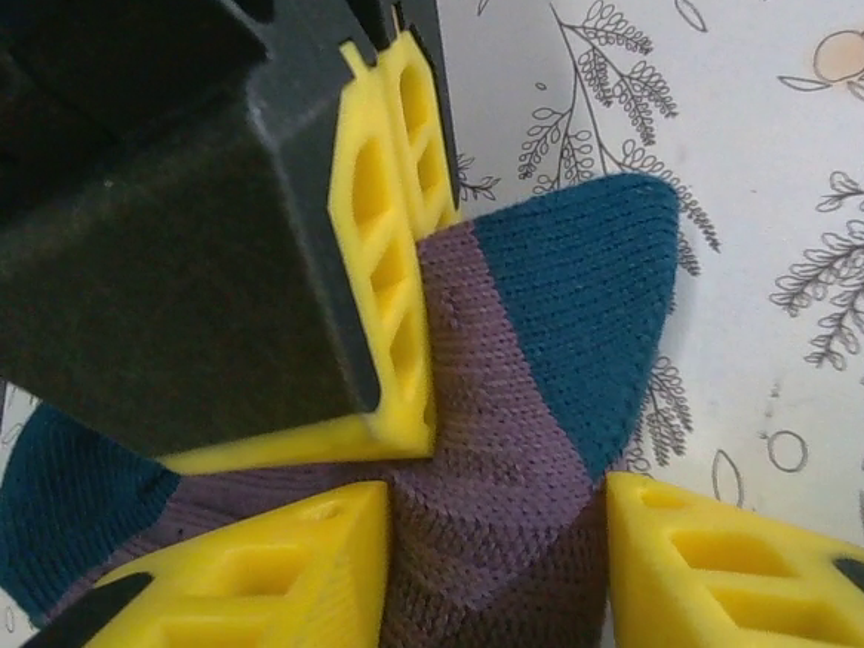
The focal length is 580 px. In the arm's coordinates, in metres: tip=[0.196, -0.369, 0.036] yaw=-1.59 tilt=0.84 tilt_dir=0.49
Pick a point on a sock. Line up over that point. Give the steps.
Sock: pixel (549, 291)
Where the gripper would land: (490, 504)
Offset right in the picture: about 0.014 m
Offset up in the picture: about 0.032 m
Picture right, in the arm's axes = (cos(yaw), sin(yaw)) = (cos(-1.59), sin(-1.59)) = (-0.019, -1.000)
Picture up, in the arm's axes = (-sin(yaw), cos(yaw)) = (1.000, -0.019)
Move = offset right * picture right + offset up * picture up = 0.014 * (-0.019, -1.000) + 0.032 * (1.000, -0.019) = (0.032, -0.015) m
Target = tip + move = (0.196, -0.369) + (0.032, -0.015) = (0.228, -0.384) m
Distance to move = sqrt(0.032^2 + (-0.015)^2) = 0.035 m
Lined up to begin with (within 0.02 m)? 0.035 >= 0.02, so no
